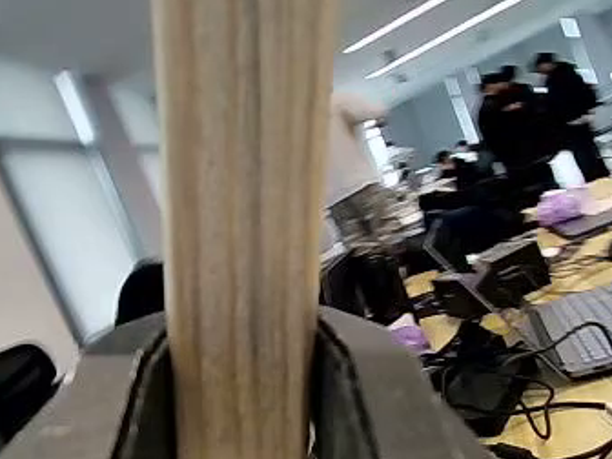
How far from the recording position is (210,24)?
0.075 metres

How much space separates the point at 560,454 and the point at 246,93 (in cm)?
61.2

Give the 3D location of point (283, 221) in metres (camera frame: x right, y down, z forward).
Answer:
(-0.003, -0.001, 0.079)

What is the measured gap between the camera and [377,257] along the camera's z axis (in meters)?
1.174

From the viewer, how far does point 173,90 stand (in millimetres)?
76

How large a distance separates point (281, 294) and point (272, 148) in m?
0.021

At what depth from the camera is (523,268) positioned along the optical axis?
3.922 feet

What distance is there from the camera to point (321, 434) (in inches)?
3.33

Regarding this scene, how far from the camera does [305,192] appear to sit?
79 millimetres

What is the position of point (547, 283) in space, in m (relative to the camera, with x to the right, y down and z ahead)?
(0.490, 0.114, 1.192)

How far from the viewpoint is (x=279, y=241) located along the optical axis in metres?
0.080

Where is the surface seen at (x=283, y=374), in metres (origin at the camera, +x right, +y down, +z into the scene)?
(-0.003, 0.022, 0.082)

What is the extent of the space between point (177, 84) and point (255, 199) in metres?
0.019

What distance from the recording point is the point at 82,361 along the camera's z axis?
0.253 feet

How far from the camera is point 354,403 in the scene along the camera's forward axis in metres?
0.070

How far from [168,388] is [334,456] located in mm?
28

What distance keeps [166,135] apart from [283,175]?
0.017 m

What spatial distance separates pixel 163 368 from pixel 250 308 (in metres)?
0.017
